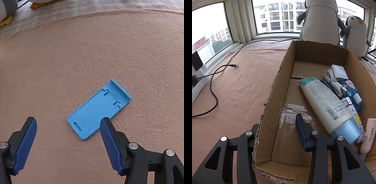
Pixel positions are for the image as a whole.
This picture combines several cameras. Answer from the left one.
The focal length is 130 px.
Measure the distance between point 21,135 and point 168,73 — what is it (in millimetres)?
189

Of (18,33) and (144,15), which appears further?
(18,33)

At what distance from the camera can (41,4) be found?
263 mm

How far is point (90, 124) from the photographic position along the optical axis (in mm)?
155

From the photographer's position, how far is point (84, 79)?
18.0 cm

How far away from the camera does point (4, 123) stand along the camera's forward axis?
0.568ft

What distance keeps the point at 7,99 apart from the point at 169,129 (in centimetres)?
24.4

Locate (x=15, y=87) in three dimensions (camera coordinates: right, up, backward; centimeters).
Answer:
(-12.6, 0.7, -19.2)

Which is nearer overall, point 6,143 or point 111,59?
point 6,143

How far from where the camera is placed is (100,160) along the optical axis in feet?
0.468

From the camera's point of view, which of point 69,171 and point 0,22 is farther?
point 0,22

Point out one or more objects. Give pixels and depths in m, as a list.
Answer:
- blue stand (98, 109): 0.160 m

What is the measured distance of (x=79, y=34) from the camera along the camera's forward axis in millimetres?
210

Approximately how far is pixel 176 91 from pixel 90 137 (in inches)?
5.11

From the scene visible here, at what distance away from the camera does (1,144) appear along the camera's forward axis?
2.57 inches

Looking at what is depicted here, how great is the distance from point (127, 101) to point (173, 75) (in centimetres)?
8.1

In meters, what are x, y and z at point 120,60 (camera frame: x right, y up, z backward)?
(0.042, 0.044, -0.183)

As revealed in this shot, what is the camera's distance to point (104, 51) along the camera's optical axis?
19.2cm
